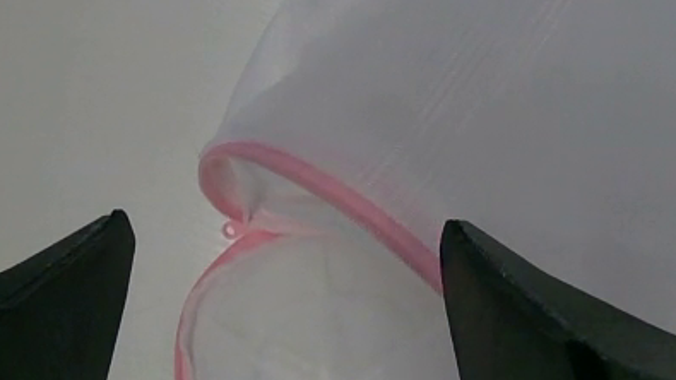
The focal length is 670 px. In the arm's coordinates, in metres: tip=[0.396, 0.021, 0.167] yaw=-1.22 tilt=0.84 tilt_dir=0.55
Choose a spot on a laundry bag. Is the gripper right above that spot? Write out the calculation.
Laundry bag: pixel (505, 53)
Where the gripper would land: (375, 171)
Offset right in the picture ~ 0.054 m
Offset up in the picture ~ 0.053 m
Picture right, in the arm's axes = (cos(yaw), sin(yaw)) = (cos(-1.22), sin(-1.22)) = (0.344, -0.939)
Picture up, in the arm's axes = (-sin(yaw), cos(yaw)) = (0.939, 0.344)
Move = offset right * picture right + offset up * picture up = 0.054 * (0.344, -0.939) + 0.053 * (0.939, 0.344) = (0.068, -0.032) m
Target = tip + move = (0.396, 0.021) + (0.068, -0.032) = (0.464, -0.011) m
Length of the move = sqrt(0.068**2 + (-0.032)**2) = 0.075 m
Lined up (within 0.02 m)? 0.075 >= 0.02, so no
